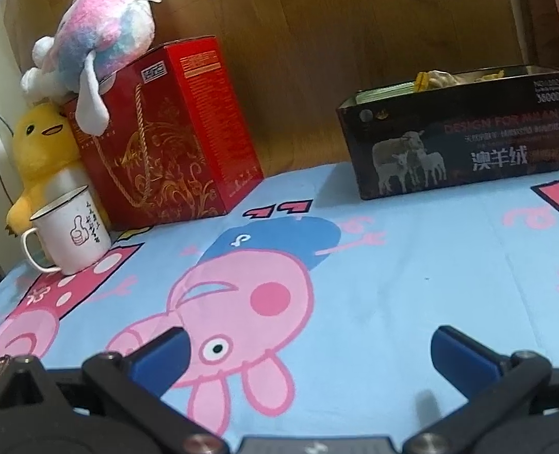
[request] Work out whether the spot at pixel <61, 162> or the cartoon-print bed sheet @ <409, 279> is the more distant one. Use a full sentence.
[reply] From the camera's viewpoint, the farther of the spot at pixel <61, 162> and the cartoon-print bed sheet @ <409, 279> is the spot at pixel <61, 162>.
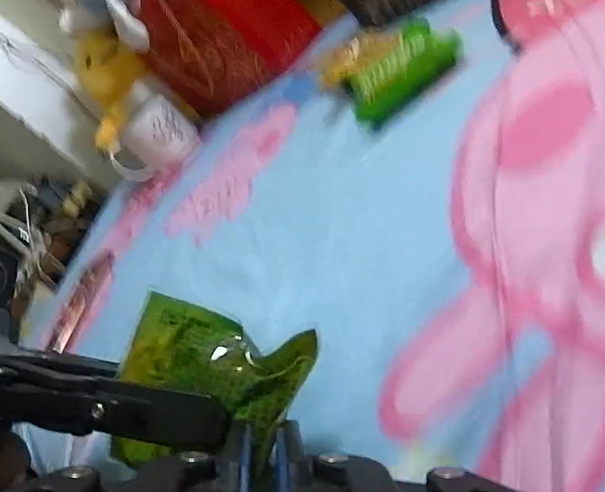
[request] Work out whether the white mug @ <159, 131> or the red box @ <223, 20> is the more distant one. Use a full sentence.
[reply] From the camera's viewpoint, the farther of the white mug @ <159, 131> and the red box @ <223, 20> is the white mug.
